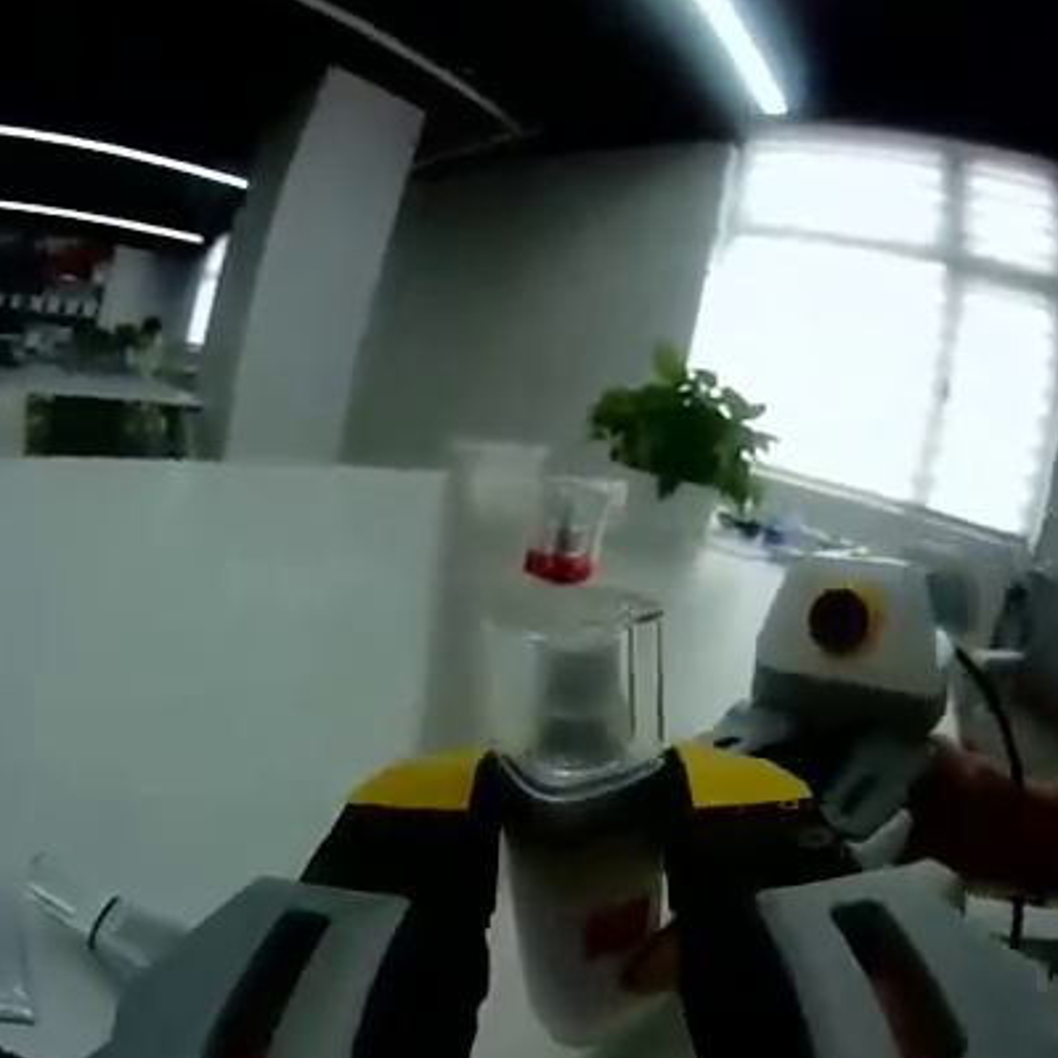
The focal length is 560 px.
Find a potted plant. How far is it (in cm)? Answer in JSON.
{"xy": [677, 428], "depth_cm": 100.3}
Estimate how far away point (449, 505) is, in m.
0.24
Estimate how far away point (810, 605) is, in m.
0.19
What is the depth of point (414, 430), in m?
3.39
